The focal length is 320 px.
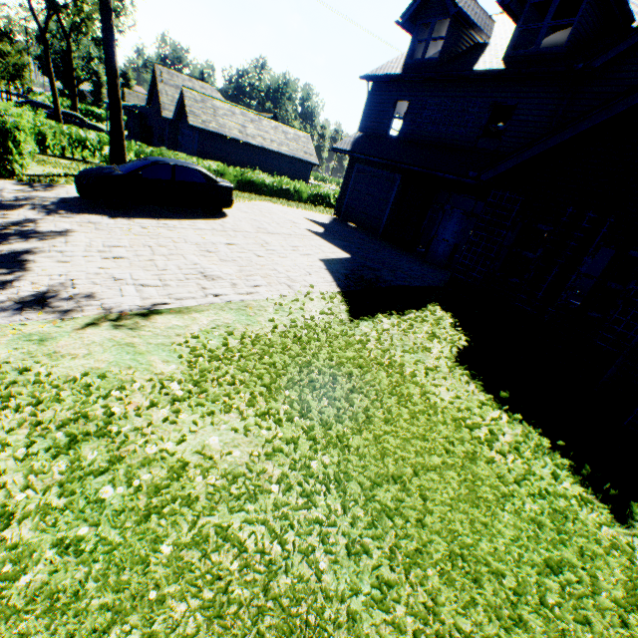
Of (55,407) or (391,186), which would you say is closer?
(55,407)

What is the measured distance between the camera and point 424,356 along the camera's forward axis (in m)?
6.32

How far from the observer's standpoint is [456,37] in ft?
43.6

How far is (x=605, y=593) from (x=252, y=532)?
3326mm

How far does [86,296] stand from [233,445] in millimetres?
4130

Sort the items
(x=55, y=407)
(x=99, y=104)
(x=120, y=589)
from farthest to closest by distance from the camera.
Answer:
(x=99, y=104), (x=55, y=407), (x=120, y=589)

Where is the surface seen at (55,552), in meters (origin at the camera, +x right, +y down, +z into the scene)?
(-2.01, 1.78, 2.43)

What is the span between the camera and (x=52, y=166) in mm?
14680

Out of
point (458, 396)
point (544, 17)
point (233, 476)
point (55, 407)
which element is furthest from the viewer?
point (544, 17)

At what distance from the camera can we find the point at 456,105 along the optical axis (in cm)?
1268

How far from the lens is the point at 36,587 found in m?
2.23

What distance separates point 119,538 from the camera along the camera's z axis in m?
2.60

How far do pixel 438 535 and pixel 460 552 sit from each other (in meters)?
0.22

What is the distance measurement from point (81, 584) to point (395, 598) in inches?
93.3

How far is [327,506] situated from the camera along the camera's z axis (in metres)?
3.15

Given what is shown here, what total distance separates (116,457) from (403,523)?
114 inches

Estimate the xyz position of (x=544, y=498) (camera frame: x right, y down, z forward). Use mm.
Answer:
(2736, 2180, 3865)

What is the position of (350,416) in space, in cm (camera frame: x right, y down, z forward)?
(42, 130, 427)

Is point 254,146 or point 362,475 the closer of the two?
point 362,475

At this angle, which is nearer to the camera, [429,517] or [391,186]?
[429,517]

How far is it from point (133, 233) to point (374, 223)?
37.5 feet

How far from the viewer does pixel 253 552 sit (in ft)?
8.88

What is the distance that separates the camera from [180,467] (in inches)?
124
